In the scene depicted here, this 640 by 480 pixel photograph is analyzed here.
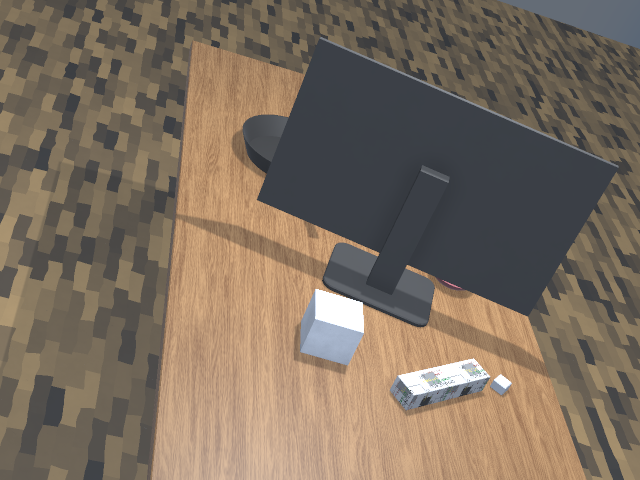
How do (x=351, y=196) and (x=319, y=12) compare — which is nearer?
(x=351, y=196)

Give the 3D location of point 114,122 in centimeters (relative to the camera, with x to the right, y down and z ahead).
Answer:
(-73.0, -41.7, 361.6)

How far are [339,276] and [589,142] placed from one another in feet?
11.212

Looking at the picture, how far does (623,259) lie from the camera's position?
4.168 metres

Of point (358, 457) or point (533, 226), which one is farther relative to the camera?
point (533, 226)

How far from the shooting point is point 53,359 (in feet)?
8.466

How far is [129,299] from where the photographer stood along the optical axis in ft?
9.421

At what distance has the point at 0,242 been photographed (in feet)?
9.423

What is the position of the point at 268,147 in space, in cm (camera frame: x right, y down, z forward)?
(-11.6, -20.8, 229.3)

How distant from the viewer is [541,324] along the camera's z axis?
11.616ft

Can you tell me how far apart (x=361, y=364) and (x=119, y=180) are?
1757 millimetres

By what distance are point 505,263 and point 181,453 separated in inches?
29.90

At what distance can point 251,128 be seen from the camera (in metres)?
2.289

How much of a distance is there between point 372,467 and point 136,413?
1.087m

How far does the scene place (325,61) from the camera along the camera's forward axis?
1798mm

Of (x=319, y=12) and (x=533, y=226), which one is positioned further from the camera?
(x=319, y=12)

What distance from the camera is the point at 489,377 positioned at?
183.0 centimetres
